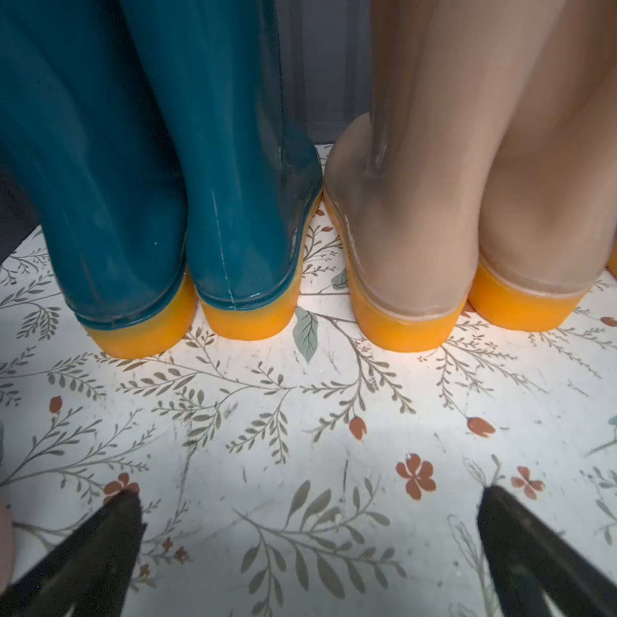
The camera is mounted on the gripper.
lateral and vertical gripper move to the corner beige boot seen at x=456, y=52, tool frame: 4.0 cm to the right, 10.3 cm up
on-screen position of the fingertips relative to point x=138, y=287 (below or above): below
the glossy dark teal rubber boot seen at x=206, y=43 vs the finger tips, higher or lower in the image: higher
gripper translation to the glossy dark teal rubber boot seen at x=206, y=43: 3.0 cm to the left, 10.7 cm up, 6.1 cm forward
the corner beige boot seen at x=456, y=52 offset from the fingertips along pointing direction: 4.9 cm
